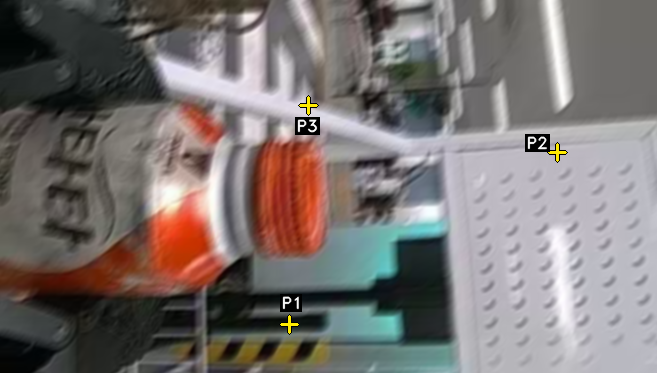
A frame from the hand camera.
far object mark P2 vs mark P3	mark P2
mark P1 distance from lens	157.2cm
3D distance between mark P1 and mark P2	135.2cm
